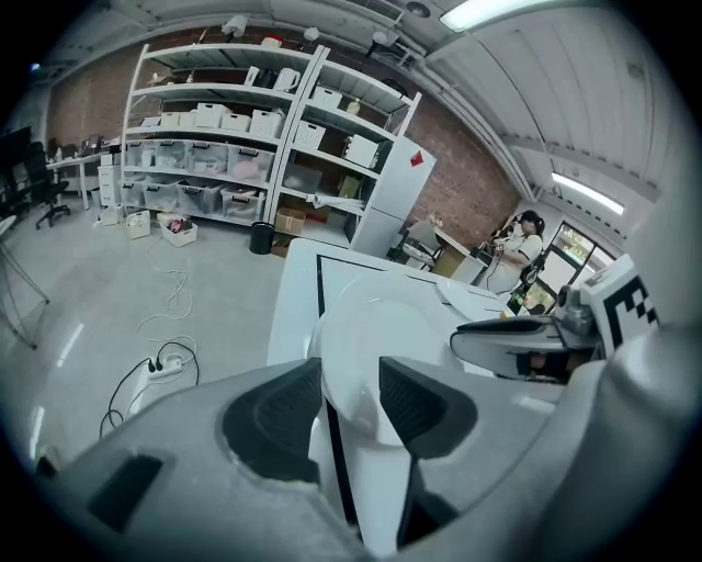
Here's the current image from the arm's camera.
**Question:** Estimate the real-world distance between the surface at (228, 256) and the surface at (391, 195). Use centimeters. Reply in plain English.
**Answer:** In the real scene, the surface at (228, 256) and the surface at (391, 195) are separated by 175.4cm, point to point.

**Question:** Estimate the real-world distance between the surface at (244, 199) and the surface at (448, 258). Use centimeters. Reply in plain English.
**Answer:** In the real scene, the surface at (244, 199) and the surface at (448, 258) are separated by 227.9cm, point to point.

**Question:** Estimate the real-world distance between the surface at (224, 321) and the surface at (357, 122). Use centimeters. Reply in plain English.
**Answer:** In the real scene, the surface at (224, 321) and the surface at (357, 122) are separated by 191.2cm, point to point.

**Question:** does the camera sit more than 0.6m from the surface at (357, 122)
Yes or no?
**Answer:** yes

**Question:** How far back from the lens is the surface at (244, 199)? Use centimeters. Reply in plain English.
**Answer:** The range from the camera to the surface at (244, 199) is 131.8cm.

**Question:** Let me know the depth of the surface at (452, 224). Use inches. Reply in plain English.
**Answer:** In this image, the depth of the surface at (452, 224) is roughly 111.8in.

